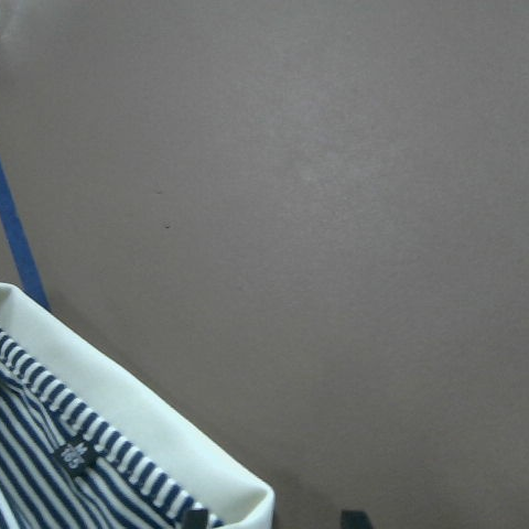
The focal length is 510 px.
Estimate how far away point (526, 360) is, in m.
0.195
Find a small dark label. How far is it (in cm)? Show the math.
Position in the image: (77, 454)
Edges: (65, 443), (86, 468)
Size in pixels = √((86 − 65)² + (468 − 443)²) = 33 px
Real size ≈ 1.3 cm
Distance from the camera = focal length × real size / size in pixels = 510 × 1.3 / 33 = 20.1 cm
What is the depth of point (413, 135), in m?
0.244
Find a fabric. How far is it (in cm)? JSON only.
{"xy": [13, 427], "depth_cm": 22.2}
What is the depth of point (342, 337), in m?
0.214
